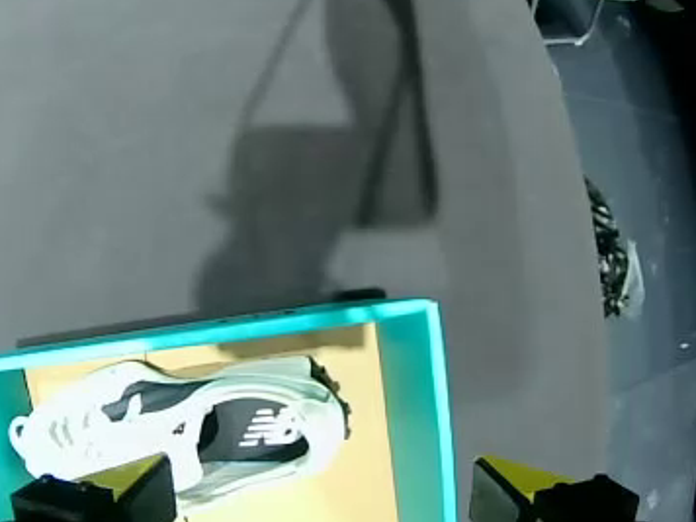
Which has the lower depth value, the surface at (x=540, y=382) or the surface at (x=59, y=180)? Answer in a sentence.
It's the surface at (x=59, y=180).
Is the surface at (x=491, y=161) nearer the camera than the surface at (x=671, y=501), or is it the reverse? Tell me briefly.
The surface at (x=491, y=161).
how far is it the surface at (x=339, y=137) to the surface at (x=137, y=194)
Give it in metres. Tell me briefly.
0.199 m or so.
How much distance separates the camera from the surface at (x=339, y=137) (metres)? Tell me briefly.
About 0.389 m.
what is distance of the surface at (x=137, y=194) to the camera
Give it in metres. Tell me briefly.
Roughly 0.352 m from the viewpoint.
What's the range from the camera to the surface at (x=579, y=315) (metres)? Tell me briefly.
Close to 0.421 m.
